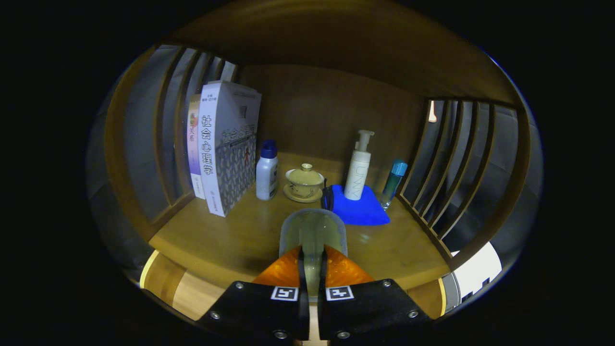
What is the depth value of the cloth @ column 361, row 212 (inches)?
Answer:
11.7 inches
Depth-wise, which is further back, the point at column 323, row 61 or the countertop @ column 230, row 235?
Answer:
the point at column 323, row 61
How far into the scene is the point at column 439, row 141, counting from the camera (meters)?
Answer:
0.264 meters
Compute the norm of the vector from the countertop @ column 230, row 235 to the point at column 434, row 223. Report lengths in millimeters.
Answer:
398 millimeters
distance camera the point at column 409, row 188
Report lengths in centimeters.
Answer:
40.9 centimeters
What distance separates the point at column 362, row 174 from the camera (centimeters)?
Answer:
32.6 centimeters
